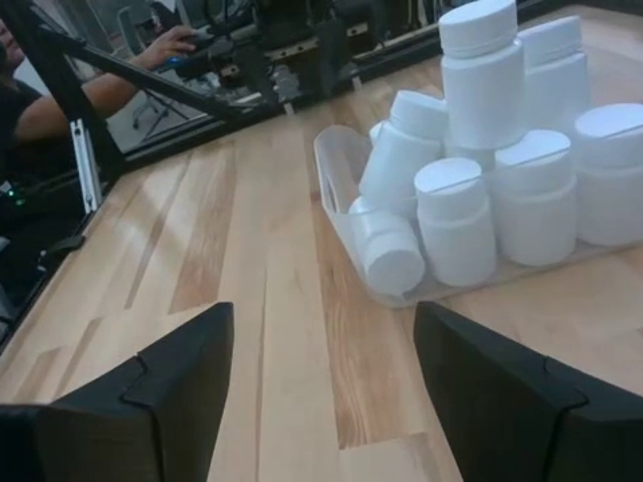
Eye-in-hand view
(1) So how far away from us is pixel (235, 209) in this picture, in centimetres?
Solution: 46.9 cm
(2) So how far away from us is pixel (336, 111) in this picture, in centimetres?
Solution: 60.3 cm
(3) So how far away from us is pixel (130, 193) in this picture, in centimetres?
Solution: 62.2 cm
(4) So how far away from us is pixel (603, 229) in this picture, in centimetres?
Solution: 25.7 cm
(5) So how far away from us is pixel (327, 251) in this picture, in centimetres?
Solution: 35.5 cm
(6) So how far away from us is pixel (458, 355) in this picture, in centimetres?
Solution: 8.6 cm
